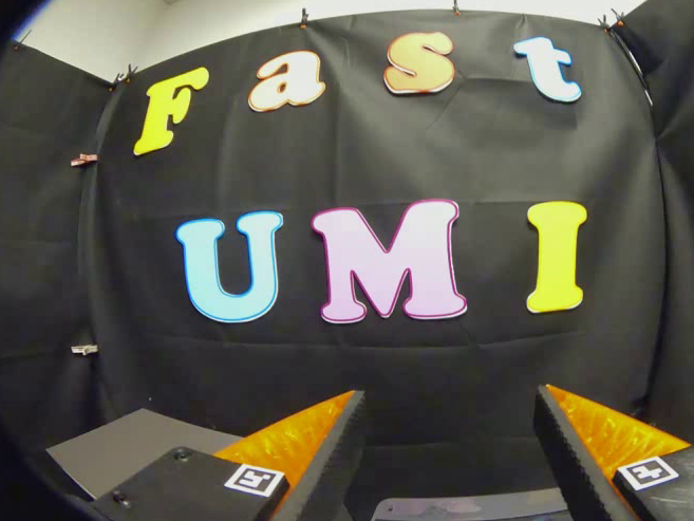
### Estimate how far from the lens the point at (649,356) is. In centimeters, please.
52.1 centimeters

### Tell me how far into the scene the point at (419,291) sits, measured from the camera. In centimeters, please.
64.7 centimeters

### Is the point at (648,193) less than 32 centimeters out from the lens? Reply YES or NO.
NO

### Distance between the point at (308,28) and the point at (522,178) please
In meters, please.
0.724 meters

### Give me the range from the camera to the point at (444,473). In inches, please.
24.6 inches

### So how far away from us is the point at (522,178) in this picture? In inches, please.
23.4 inches

